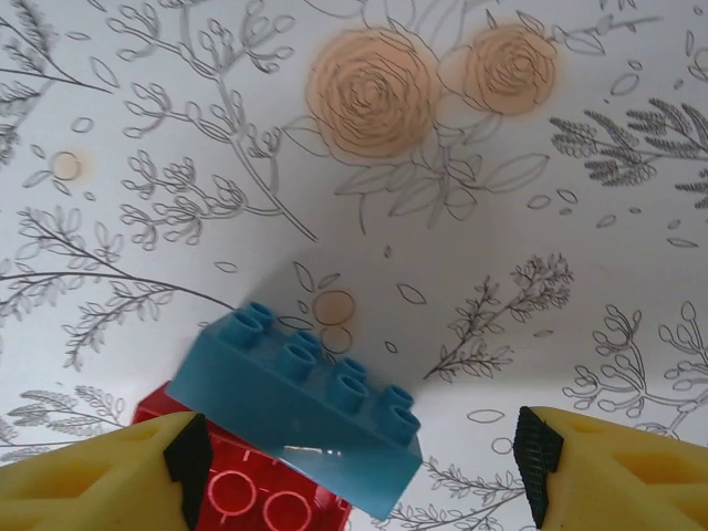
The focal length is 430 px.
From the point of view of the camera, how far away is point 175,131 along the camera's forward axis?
0.13m

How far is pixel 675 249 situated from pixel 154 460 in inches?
5.82

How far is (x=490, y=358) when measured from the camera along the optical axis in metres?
0.13

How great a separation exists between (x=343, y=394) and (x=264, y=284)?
4.4 cm

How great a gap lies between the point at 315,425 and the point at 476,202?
0.08m

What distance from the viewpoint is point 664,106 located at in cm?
12.7

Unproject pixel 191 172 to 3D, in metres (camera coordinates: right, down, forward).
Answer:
(-0.051, -0.029, 0.132)

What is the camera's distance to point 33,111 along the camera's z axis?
0.431ft

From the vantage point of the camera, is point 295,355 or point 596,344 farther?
point 596,344

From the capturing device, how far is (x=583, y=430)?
0.255 feet

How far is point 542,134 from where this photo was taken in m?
0.13

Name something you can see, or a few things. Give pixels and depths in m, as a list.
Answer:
- blue brick (304, 386): 0.108 m
- red brick (256, 487): 0.117 m

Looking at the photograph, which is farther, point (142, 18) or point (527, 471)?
point (142, 18)

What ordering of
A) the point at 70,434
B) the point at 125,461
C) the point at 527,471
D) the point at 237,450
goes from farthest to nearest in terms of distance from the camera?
the point at 70,434
the point at 237,450
the point at 527,471
the point at 125,461

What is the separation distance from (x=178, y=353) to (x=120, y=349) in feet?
0.06

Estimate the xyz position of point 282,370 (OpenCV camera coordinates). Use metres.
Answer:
(-0.019, 0.026, 0.108)

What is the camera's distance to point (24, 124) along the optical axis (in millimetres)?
132

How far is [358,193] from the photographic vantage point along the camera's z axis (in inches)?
5.16
